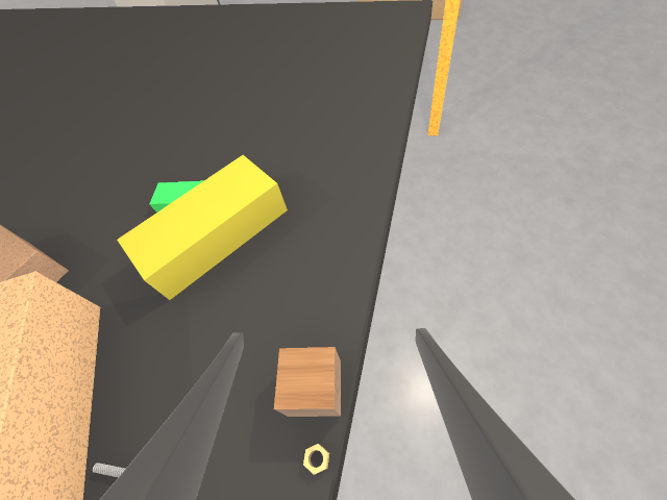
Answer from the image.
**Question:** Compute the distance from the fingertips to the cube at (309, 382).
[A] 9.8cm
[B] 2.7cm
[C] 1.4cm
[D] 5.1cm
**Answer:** [D]

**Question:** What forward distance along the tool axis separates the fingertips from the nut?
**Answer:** 1.6cm

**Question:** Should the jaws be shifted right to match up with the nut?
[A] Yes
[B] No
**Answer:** [B]

